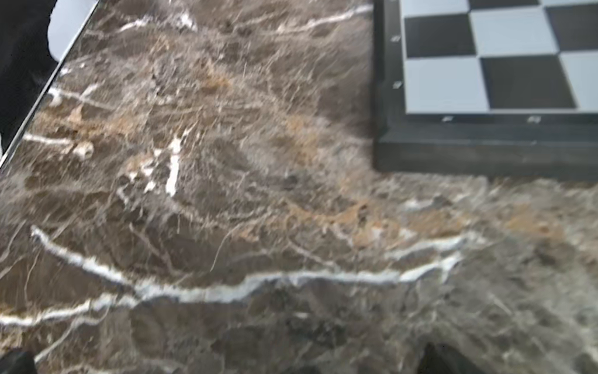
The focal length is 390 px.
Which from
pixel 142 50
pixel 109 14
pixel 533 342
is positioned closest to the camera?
pixel 533 342

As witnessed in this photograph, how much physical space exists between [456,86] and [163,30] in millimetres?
220

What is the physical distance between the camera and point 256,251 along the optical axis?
0.197 metres

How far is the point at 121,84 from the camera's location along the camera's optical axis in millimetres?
269

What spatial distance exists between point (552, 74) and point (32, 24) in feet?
1.324

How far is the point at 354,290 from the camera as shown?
18.5 centimetres

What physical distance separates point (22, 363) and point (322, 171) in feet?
0.518

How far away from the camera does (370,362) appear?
6.73 inches

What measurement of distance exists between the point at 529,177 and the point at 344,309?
0.331 ft

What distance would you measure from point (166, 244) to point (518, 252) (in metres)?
0.159

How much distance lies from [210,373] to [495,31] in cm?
20.2

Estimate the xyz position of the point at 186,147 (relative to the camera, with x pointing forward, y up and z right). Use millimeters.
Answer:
(233, 23, -70)

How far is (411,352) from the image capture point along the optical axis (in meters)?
0.172

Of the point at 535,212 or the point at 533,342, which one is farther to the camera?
the point at 535,212

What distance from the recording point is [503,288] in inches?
7.13

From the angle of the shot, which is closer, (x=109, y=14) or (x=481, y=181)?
(x=481, y=181)

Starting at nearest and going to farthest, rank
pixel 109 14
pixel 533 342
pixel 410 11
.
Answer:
pixel 533 342, pixel 410 11, pixel 109 14

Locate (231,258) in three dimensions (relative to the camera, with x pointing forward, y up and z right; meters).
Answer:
(0.196, -0.032, -0.035)

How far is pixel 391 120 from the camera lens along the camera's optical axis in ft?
0.626

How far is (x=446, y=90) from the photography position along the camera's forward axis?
19.6 cm

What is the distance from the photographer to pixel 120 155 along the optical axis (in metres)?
0.236

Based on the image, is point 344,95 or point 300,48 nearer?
point 344,95

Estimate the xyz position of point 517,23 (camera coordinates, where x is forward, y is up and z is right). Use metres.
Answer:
(0.211, 0.077, 0.105)
